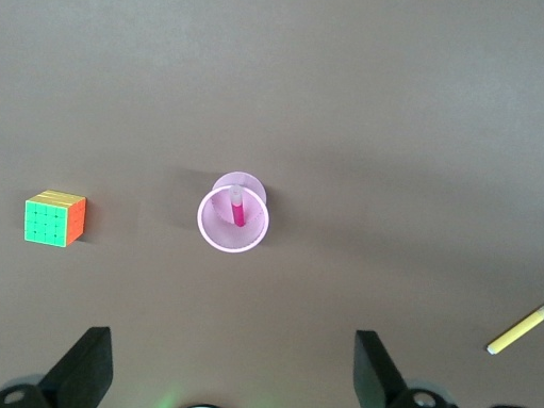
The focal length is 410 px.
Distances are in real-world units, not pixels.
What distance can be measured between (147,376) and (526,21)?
78.8 cm

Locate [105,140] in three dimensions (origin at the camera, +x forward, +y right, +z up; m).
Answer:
(0.593, -0.243, 0.093)

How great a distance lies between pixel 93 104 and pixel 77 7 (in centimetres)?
12.9

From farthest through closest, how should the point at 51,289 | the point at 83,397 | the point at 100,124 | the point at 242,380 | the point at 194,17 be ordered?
1. the point at 242,380
2. the point at 51,289
3. the point at 100,124
4. the point at 194,17
5. the point at 83,397

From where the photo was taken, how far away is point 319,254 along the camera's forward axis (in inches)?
25.32

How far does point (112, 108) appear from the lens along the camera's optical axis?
1.905 ft

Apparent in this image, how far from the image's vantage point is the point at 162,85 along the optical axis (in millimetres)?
573

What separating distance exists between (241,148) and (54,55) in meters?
0.290

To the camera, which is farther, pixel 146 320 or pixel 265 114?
pixel 146 320

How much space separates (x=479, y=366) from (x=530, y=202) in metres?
0.288

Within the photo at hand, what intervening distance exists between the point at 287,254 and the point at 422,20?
0.378 metres

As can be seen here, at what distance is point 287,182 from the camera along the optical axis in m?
0.612

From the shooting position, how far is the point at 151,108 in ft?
1.907

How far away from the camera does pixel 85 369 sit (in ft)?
0.419

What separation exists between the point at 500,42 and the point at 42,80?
25.02 inches

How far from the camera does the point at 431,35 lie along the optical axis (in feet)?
1.822

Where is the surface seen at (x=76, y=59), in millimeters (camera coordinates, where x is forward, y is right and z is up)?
(561, -273, 202)

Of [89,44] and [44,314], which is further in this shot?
[44,314]

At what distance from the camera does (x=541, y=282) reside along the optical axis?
65.7 cm

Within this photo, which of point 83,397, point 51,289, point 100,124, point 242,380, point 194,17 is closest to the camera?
point 83,397

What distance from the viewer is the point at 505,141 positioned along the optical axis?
1.954ft

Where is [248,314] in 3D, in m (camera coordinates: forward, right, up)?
(0.672, -0.038, -0.180)
